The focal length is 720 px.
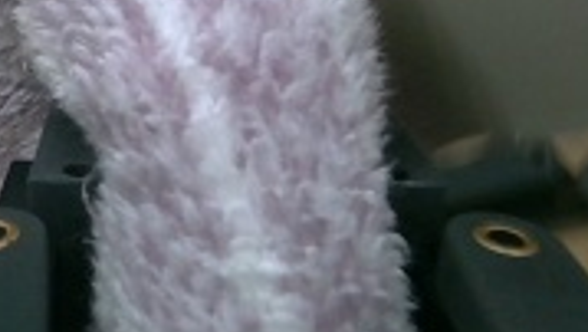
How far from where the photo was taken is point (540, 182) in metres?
0.140

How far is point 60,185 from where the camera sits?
75mm

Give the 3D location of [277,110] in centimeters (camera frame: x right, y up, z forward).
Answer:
(-0.2, 0.6, 7.3)

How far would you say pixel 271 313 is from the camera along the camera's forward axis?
67 mm

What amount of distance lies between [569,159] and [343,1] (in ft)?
0.253

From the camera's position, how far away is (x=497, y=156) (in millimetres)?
146

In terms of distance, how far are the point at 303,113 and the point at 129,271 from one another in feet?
0.077

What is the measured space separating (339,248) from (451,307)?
0.038ft

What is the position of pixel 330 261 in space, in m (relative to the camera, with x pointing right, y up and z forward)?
(0.003, -0.009, 0.070)

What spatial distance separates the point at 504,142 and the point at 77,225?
0.097 metres

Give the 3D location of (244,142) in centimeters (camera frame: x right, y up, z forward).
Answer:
(-0.5, 0.2, 7.1)

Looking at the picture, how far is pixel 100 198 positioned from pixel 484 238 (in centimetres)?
3.9

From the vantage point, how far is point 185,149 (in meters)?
0.070

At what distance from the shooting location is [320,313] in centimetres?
6.8

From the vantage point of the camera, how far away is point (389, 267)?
7.5 centimetres

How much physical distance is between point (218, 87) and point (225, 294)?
0.020m

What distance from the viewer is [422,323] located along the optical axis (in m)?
0.079

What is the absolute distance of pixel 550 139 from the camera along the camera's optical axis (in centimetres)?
14.6
